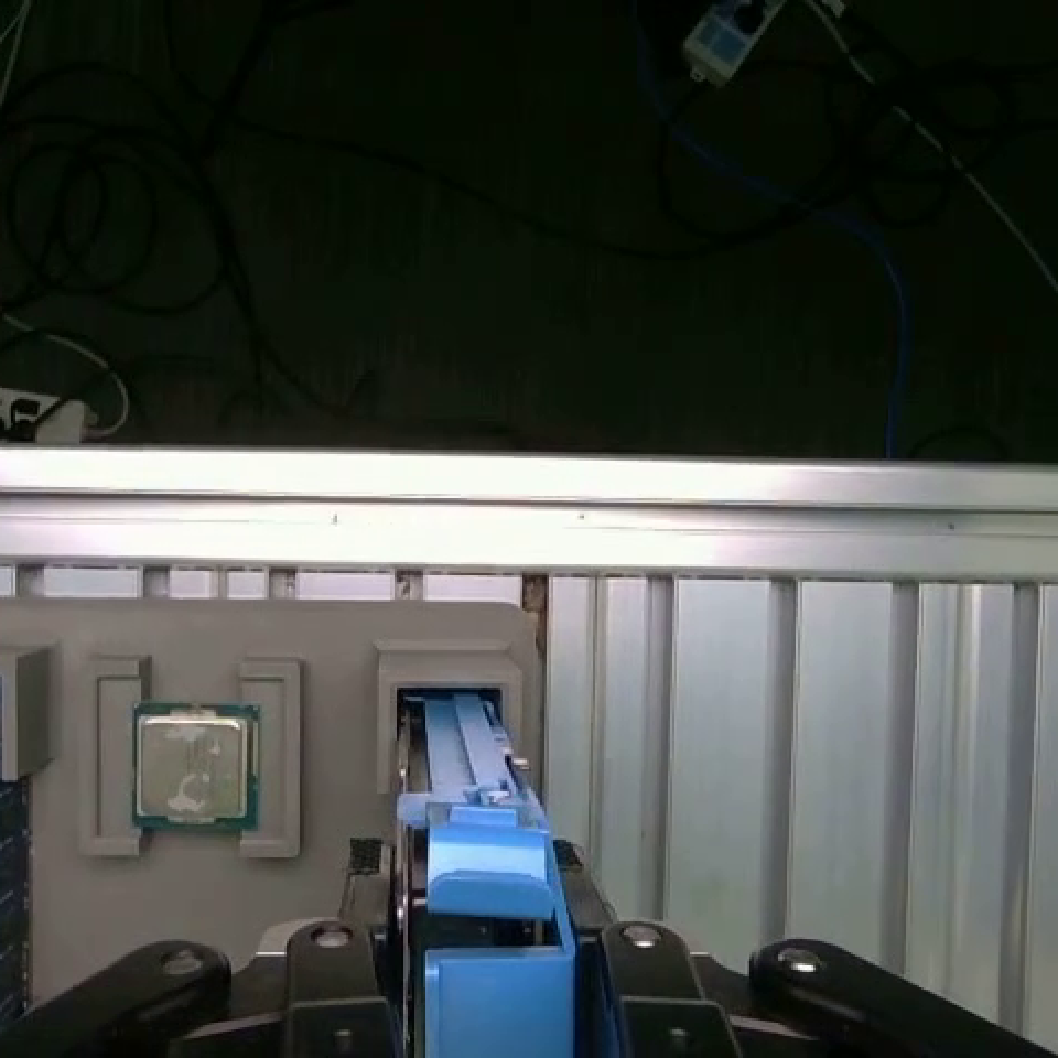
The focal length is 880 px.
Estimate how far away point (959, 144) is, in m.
1.100
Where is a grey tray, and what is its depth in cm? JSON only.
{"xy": [314, 631], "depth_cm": 26.6}
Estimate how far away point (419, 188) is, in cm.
109.2
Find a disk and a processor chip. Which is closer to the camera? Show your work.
Disk: at (466, 768), depth ≈ 17.7 cm
Processor chip: at (195, 768), depth ≈ 25.4 cm
Comparison: 17.7 < 25.4
Closer to the camera: disk
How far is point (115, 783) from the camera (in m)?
0.257
